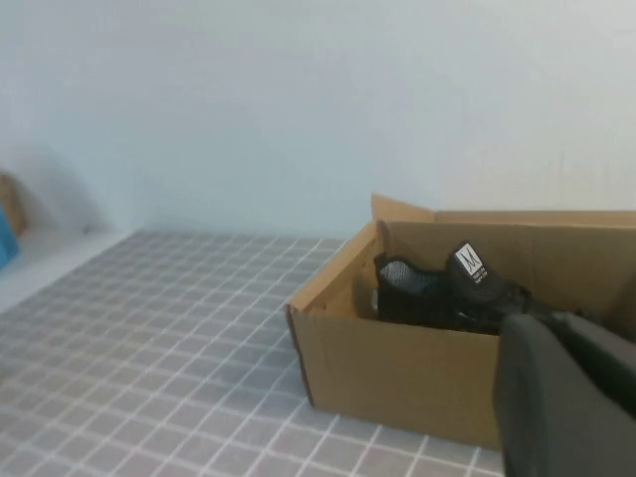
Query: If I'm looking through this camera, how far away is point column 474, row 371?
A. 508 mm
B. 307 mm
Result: A
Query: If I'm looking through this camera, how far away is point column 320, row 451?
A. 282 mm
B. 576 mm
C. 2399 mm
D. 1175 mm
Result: B
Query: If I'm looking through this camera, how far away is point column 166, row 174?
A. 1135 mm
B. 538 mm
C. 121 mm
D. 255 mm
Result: A
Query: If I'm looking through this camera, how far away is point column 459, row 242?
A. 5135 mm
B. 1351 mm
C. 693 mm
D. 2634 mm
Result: C
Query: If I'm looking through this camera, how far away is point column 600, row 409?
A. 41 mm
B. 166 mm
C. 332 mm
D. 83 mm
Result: D
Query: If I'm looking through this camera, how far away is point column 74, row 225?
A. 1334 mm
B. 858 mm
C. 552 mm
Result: A
